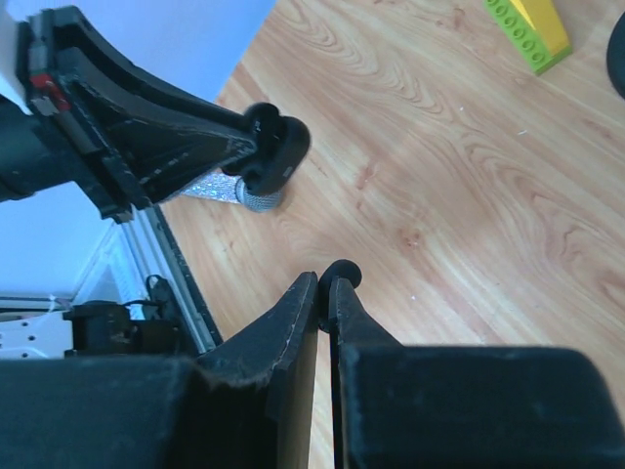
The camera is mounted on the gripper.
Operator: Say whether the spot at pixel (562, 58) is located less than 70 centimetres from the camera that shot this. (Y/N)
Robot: Y
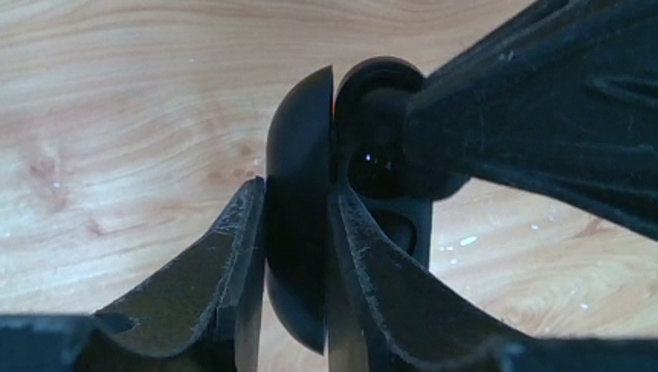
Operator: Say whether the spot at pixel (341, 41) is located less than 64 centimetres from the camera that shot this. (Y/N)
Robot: Y
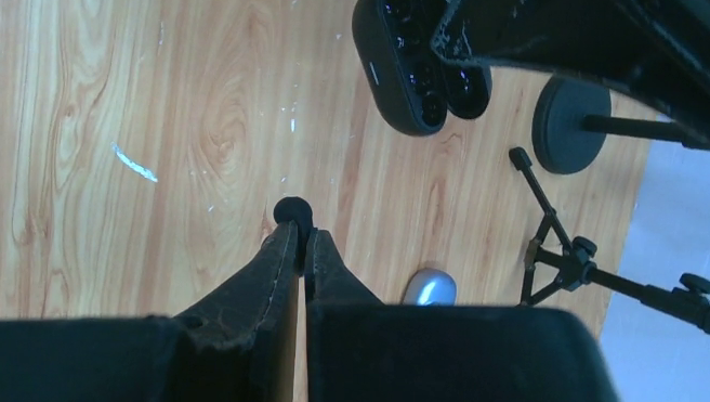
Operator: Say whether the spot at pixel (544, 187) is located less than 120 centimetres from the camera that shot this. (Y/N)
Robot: Y
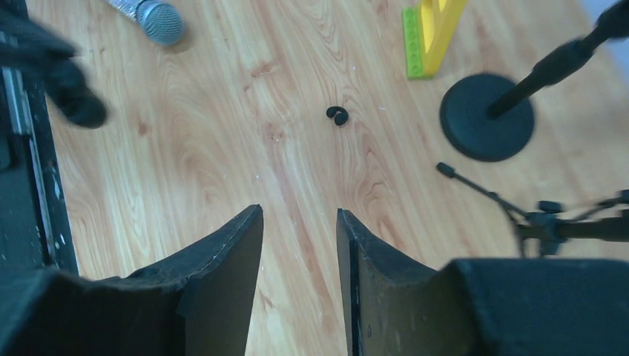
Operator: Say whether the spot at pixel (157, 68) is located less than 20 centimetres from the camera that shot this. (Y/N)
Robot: N
